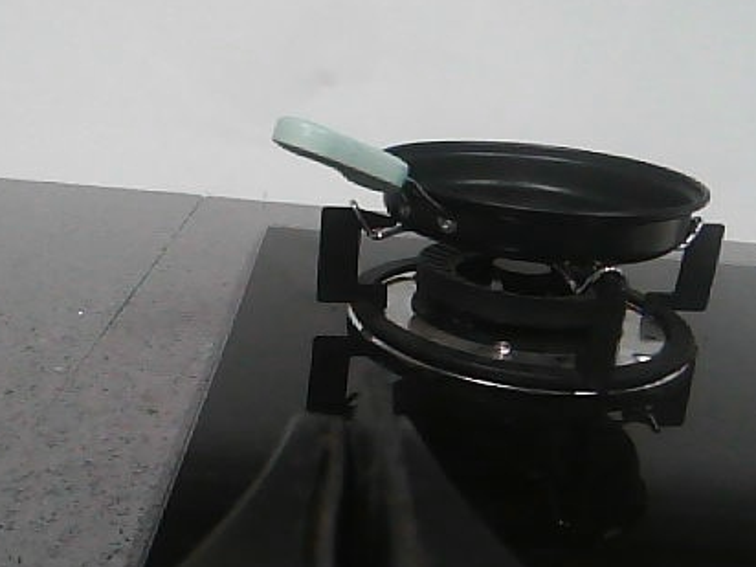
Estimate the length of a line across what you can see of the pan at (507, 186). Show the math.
Real size ≈ 16.1 cm
Edges: (349, 179), (699, 222)
Size in the image = sqrt((699 - 349)^2 + (222 - 179)^2) = 353 px
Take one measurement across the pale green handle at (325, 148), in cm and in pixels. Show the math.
Real size ≈ 5.9 cm
Edges: (273, 128), (405, 180)
Size in the image = sqrt((405 - 273)^2 + (180 - 128)^2) = 142 px
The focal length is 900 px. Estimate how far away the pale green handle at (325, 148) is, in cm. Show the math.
Distance from the camera = focal length * real size / size in the image = 900 * 5.9 / 142 = 37.4 cm
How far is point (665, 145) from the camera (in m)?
0.718
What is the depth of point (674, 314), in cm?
48.5
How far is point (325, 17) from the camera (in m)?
0.682
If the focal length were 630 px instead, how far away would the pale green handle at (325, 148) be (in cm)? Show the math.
Distance from the camera = focal length * real size / size in the image = 630 * 5.9 / 142 = 26.2 cm
